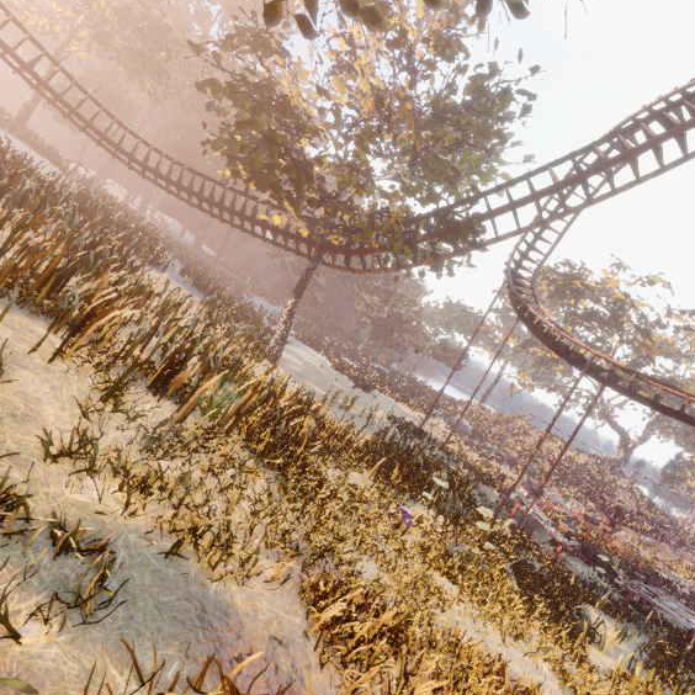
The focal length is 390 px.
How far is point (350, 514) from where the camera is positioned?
985 centimetres

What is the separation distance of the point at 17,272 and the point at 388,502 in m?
11.5

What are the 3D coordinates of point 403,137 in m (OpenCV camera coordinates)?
(3.45, -13.07, 24.62)

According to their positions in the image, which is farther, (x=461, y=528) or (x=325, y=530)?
(x=461, y=528)

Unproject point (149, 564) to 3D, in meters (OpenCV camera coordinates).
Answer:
(-1.93, 2.12, 3.78)

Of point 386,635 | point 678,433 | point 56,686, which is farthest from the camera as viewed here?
point 678,433

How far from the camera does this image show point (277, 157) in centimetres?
1504

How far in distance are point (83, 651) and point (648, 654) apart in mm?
20840

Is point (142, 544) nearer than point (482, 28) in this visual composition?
Yes

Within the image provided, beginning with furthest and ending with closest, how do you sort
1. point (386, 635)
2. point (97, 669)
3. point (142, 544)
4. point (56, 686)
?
point (386, 635), point (142, 544), point (97, 669), point (56, 686)

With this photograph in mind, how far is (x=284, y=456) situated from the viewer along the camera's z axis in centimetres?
897

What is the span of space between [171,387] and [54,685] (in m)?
5.55

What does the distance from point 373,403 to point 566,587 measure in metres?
16.5

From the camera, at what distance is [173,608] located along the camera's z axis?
3.53 meters

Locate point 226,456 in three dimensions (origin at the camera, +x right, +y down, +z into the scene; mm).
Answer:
(-2182, 1952, 6997)

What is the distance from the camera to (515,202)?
16.5 meters

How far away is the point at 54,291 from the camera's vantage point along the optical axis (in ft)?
25.3

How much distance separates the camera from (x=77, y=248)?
34.4 feet

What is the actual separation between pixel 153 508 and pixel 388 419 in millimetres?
23021

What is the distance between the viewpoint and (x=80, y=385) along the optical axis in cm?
591

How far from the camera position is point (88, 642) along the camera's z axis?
2.77 metres

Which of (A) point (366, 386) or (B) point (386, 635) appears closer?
(B) point (386, 635)

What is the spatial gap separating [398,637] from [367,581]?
42.3 inches
